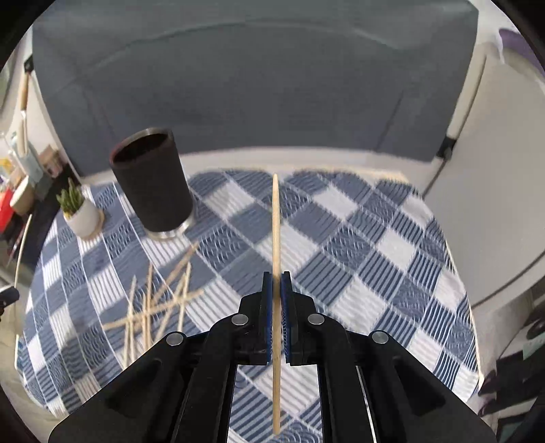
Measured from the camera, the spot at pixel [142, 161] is 22.0 cm away.
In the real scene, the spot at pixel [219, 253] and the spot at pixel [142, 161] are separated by 18.5 cm, point to point.
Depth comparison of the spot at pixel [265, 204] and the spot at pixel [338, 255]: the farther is the spot at pixel [265, 204].
